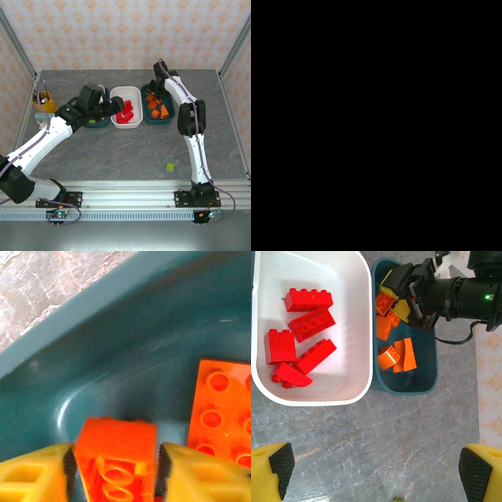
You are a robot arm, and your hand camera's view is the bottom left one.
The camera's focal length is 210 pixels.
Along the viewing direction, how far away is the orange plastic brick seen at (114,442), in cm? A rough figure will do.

9 cm

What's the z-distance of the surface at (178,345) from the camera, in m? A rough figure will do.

0.09 m

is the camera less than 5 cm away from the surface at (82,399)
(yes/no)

No

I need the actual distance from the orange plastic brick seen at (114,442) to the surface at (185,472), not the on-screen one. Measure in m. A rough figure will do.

0.03 m

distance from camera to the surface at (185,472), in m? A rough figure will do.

0.07 m

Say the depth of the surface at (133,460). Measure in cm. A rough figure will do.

8 cm

